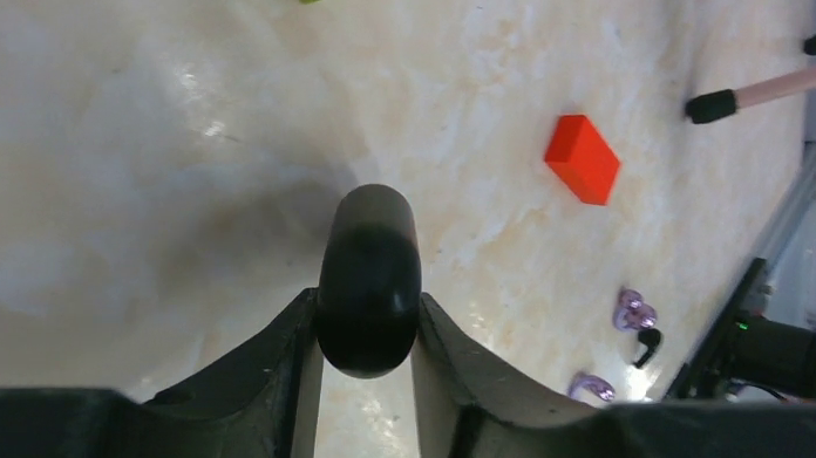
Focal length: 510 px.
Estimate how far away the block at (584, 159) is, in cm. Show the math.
Physical size ≈ 2.8 cm
Edges: (562, 179), (605, 142)
Size in the image = √((605 - 562)² + (179 - 142)²) = 57 px
Distance = focal length × physical size / size in the image = 510 × 2.8 / 57 = 25.1 cm
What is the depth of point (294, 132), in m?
0.16
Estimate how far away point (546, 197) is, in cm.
25.1
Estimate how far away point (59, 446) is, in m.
0.03
